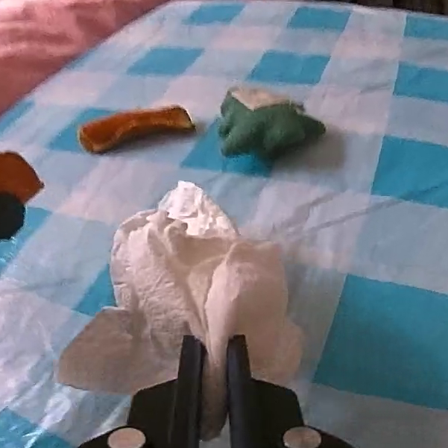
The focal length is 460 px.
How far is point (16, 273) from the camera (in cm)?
22.3
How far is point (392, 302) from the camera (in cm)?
17.7
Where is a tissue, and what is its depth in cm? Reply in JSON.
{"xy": [200, 262], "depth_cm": 14.6}
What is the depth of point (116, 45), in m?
0.42
